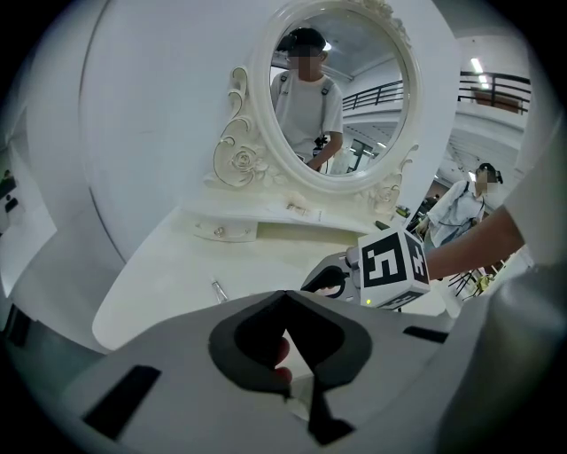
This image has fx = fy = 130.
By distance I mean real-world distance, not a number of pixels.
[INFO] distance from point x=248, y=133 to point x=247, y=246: 28.7 cm.
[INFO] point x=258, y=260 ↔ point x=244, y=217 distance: 10.4 cm.
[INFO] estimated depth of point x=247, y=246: 33.6 cm.
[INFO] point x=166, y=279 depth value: 20.2 cm.
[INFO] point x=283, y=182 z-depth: 37.7 cm.
